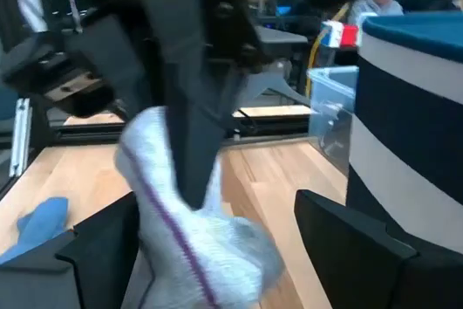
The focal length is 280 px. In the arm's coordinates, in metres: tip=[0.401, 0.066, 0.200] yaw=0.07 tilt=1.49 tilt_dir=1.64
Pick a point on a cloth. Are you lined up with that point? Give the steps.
Cloth: at (210, 264)
Spot straight below the gripper: (224, 200)
Gap right in the picture ≈ -0.007 m
Gap up in the picture ≈ -0.036 m
Picture right, in the arm's axes = (cos(yaw), sin(yaw)) = (cos(0.07), sin(0.07)) = (0.998, 0.070)
Picture up, in the arm's axes = (-sin(yaw), cos(yaw)) = (-0.070, 0.998)
Move = gap right × picture right + gap up × picture up = -0.007 × (0.998, 0.070) + (-0.036) × (-0.070, 0.998) = (-0.004, -0.036) m
New position = tip + move = (0.401, 0.066) + (-0.004, -0.036) = (0.397, 0.030) m
Length of the move = √((-0.004)² + (-0.036)²) = 0.036 m
Lined up (within 0.02 m)? 0.036 ≥ 0.02, so no
